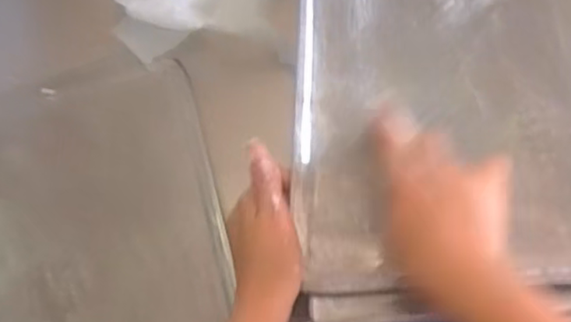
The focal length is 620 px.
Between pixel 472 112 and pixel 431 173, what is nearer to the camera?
pixel 431 173

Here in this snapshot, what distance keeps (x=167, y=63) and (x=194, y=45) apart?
32mm

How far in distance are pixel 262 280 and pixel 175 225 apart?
0.150m

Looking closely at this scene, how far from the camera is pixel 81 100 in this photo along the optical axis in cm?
61.8

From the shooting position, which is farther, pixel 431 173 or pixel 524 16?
pixel 524 16

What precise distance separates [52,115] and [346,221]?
0.312 metres

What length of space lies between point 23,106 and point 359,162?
0.335 m

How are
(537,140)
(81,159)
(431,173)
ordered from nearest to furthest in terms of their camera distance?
(431,173)
(537,140)
(81,159)

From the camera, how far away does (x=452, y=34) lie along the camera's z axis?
0.534 metres

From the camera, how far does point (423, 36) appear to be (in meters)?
0.538

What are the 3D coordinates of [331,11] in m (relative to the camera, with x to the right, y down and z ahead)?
(0.042, -0.136, 0.556)

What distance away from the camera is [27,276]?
1.794 feet

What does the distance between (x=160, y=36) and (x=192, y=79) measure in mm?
61

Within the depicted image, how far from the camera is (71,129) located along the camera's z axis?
0.607 m

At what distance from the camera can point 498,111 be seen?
19.24 inches

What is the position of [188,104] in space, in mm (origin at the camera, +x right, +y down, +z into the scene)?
(-90, -55, 607)

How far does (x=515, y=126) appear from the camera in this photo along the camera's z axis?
1.569 ft

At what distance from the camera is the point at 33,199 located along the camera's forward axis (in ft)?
1.896

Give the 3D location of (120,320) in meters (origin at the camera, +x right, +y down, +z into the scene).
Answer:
(-0.124, 0.121, 0.513)

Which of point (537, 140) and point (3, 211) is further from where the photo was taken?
point (3, 211)

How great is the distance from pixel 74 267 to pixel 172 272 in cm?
8.3

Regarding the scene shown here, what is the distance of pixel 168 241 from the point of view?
0.539 meters

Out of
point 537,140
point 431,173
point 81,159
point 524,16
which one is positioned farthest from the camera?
point 81,159
